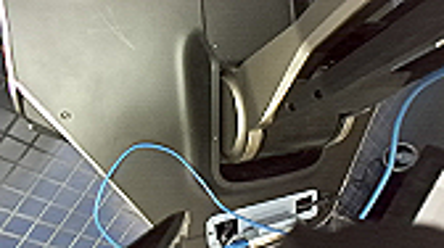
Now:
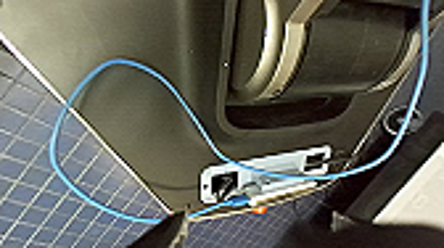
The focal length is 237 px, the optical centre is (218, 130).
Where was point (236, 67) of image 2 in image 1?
[223, 138]
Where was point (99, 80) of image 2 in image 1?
[127, 157]
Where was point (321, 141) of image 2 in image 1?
[305, 185]
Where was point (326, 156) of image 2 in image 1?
[314, 199]
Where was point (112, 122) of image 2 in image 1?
[136, 187]
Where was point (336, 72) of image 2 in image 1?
[294, 136]
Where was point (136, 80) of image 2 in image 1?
[152, 154]
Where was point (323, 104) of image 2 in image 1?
[302, 155]
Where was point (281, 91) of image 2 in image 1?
[255, 153]
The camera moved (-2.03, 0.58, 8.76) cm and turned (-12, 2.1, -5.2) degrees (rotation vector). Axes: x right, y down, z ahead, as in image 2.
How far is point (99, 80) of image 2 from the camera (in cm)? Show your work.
Same point in image 1: (127, 157)
Lens distortion: small
Corrected for the turn = (127, 157) rotated by (12, -2.1, 5.2) degrees = (117, 98)
Disparity in x = 117 - 99 = 18 px
Pixels from centre = 117 - 218 = -101 px
Depth = (focal length · move right - pixels from centre · move ahead) / disparity = (237 · (-2.03) - (-101) · 8.76) / 18 = (-481.11 - (-884.76)) / 18 = 403.65 / 18 = 22.4 cm
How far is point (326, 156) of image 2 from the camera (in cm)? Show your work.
Same point in image 1: (314, 199)
Lens distortion: small
Corrected for the turn = (314, 199) rotated by (12, -2.1, 5.2) degrees = (296, 155)
Disparity in x = 296 - 326 = -30 px
Pixels from centre = 296 - 218 = 78 px
Depth = (focal length · move right - pixels from centre · move ahead) / disparity = (237 · (-2.03) - 78 · 8.76) / (-30) = (-481.11 - 683.28) / (-30) = -1164.39 / (-30) = 38.8 cm
